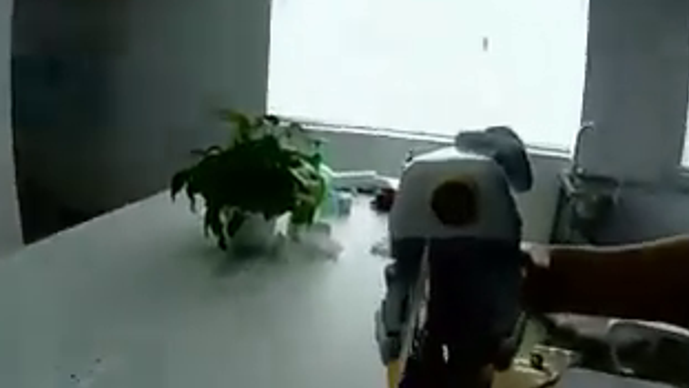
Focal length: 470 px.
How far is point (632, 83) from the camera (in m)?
2.077
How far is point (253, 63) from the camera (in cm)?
261.0
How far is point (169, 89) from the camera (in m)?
2.770
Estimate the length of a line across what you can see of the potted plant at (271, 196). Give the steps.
Real span ≈ 31.2 cm
Edge pixels: (211, 147), (304, 223)
Span in pixels = √((304 - 211)² + (223 - 147)²) = 120 px
